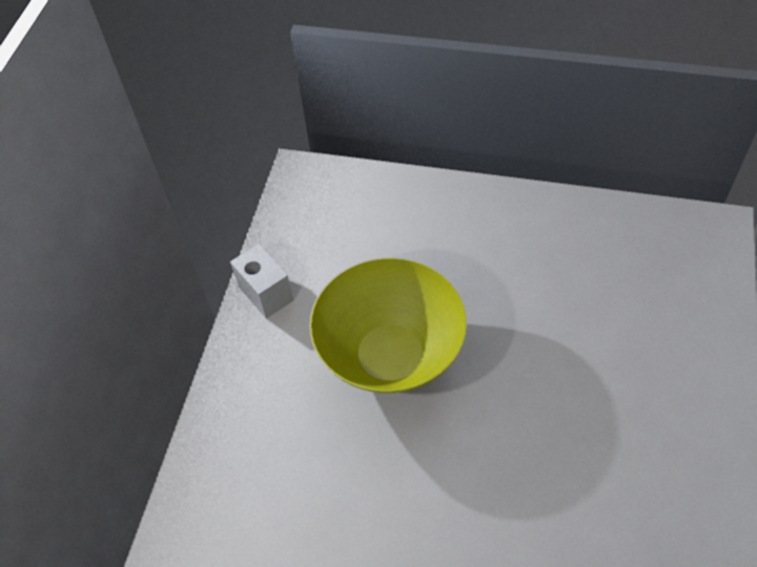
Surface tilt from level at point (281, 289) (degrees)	90°
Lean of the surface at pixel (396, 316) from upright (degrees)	44°
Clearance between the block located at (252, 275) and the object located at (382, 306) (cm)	7 centimetres
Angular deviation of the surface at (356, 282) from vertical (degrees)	29°
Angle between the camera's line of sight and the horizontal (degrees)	56°
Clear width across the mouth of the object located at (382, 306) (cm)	20 centimetres
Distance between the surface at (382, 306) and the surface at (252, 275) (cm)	18 centimetres
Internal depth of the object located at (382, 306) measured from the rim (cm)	8 centimetres
